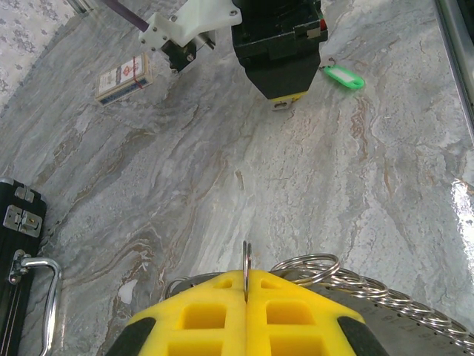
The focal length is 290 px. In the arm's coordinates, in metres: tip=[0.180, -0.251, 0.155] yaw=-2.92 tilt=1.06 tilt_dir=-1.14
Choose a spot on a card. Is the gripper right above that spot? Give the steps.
Card: pixel (122, 76)
Spot straight below the gripper: (315, 329)
Gap right in the picture ≈ -0.229 m
Gap up in the picture ≈ 0.340 m
Picture right, in the arm's axes = (cos(yaw), sin(yaw)) = (cos(-2.92), sin(-2.92)) = (-0.976, -0.220)
Picture up, in the arm's axes = (-sin(yaw), cos(yaw)) = (0.220, -0.976)
Move = gap right · picture right + gap up · picture up = -0.229 · (-0.976, -0.220) + 0.340 · (0.220, -0.976) = (0.298, -0.281) m
Target = tip + move = (0.180, -0.251) + (0.298, -0.281) = (0.478, -0.532) m
Length of the move = √(0.298² + (-0.281)²) = 0.410 m
Lined up (within 0.02 m)? 0.410 ≥ 0.02, so no
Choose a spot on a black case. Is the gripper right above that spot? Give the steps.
Black case: pixel (18, 222)
Spot straight below the gripper: (315, 329)
Gap right in the picture ≈ -0.294 m
Gap up in the picture ≈ 0.108 m
Picture right, in the arm's axes = (cos(yaw), sin(yaw)) = (cos(-2.92), sin(-2.92)) = (-0.976, -0.220)
Picture up, in the arm's axes = (-sin(yaw), cos(yaw)) = (0.220, -0.976)
Move = gap right · picture right + gap up · picture up = -0.294 · (-0.976, -0.220) + 0.108 · (0.220, -0.976) = (0.311, -0.041) m
Target = tip + move = (0.180, -0.251) + (0.311, -0.041) = (0.491, -0.292) m
Length of the move = √(0.311² + (-0.041)²) = 0.314 m
Lined up (within 0.02 m)? 0.314 ≥ 0.02, so no
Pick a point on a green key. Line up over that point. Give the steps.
Green key: pixel (342, 76)
Spot straight below the gripper: (315, 329)
Gap right in the picture ≈ 0.062 m
Gap up in the picture ≈ 0.229 m
Picture right, in the arm's axes = (cos(yaw), sin(yaw)) = (cos(-2.92), sin(-2.92)) = (-0.976, -0.220)
Picture up, in the arm's axes = (-sin(yaw), cos(yaw)) = (0.220, -0.976)
Move = gap right · picture right + gap up · picture up = 0.062 · (-0.976, -0.220) + 0.229 · (0.220, -0.976) = (-0.010, -0.237) m
Target = tip + move = (0.180, -0.251) + (-0.010, -0.237) = (0.170, -0.488) m
Length of the move = √((-0.010)² + (-0.237)²) = 0.237 m
Lined up already (within 0.02 m)? 0.237 ≥ 0.02, so no
